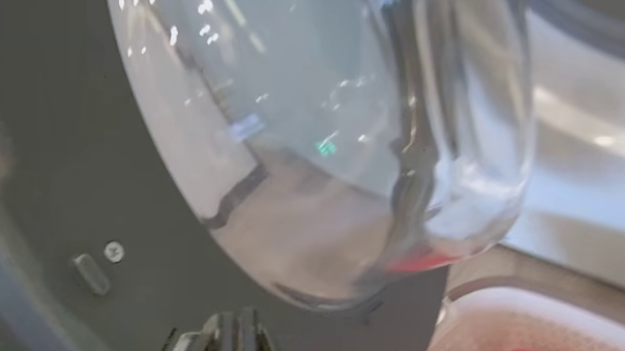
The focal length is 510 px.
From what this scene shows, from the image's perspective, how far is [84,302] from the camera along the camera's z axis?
0.172 meters

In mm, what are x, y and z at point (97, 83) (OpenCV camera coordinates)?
(-81, -35, 188)

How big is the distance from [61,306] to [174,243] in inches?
1.97

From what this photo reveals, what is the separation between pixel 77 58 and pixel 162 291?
9.4 cm

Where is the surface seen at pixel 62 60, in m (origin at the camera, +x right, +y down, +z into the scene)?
(-0.090, -0.042, 0.179)

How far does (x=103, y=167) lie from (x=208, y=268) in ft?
0.189

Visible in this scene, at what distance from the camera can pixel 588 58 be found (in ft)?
1.409

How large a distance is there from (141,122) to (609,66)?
0.369 metres

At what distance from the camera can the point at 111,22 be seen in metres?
0.192

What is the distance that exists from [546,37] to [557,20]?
17 mm

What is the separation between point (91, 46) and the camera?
0.611ft

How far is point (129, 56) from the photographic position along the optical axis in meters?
0.197

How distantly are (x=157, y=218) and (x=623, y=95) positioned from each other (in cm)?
38.3

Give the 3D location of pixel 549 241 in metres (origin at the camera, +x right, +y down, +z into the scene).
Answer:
(0.251, 0.073, 0.579)

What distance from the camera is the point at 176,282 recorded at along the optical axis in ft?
0.644

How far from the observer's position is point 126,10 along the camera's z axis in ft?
0.644

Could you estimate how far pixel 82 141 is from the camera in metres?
0.181

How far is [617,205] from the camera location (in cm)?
48.9
